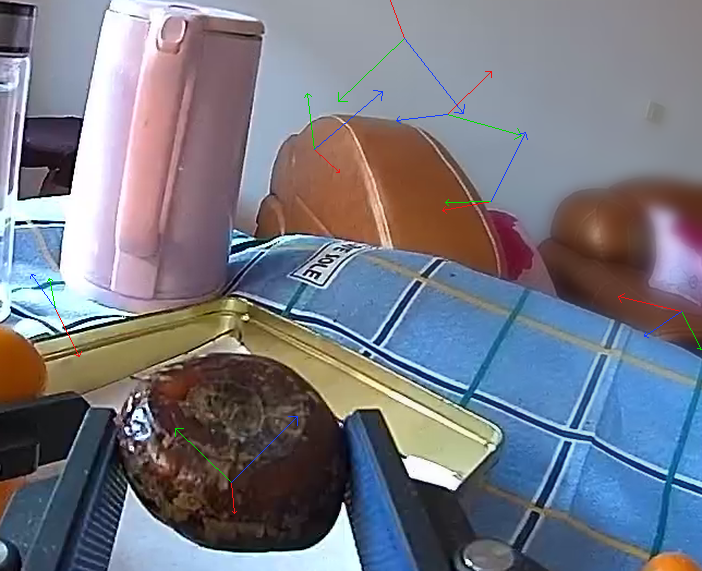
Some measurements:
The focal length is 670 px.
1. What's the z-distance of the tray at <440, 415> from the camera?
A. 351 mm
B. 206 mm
A
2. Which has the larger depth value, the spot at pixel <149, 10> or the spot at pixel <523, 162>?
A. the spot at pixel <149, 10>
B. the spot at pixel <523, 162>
B
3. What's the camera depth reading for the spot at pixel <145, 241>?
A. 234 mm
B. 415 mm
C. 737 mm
B
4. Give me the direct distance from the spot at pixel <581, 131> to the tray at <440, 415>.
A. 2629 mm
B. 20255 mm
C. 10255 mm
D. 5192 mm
A
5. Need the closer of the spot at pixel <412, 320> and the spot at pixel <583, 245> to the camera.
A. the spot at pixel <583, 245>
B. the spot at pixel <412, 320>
B
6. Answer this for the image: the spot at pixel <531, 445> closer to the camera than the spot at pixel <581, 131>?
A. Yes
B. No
A
